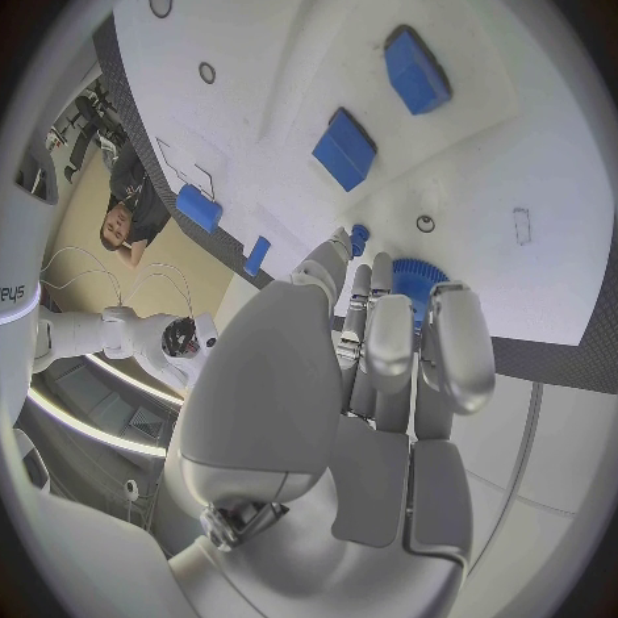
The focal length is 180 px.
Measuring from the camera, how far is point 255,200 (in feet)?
0.528

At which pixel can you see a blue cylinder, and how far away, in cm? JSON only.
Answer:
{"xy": [200, 208], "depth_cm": 19.1}

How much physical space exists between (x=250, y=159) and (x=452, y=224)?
14.0 centimetres

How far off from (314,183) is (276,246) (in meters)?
0.107

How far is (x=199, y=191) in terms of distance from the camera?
185mm

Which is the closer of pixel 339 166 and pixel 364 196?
pixel 339 166

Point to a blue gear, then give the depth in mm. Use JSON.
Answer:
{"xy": [420, 275], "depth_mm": 110}

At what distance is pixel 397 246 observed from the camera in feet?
0.381

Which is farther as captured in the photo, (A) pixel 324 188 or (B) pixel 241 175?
(B) pixel 241 175

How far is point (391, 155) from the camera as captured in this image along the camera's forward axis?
0.206ft

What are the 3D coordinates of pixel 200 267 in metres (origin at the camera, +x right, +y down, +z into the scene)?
(-0.856, -0.262, 1.252)

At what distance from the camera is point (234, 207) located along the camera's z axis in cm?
19.4

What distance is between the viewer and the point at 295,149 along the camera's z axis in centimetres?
8.7

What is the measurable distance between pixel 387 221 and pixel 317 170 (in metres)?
0.051

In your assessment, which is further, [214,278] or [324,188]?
[214,278]

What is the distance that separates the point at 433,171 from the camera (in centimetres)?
6.1

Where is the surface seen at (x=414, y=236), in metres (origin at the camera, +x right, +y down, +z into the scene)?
(0.067, -0.038, 0.099)

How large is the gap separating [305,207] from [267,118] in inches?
2.48

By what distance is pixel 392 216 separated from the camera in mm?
98
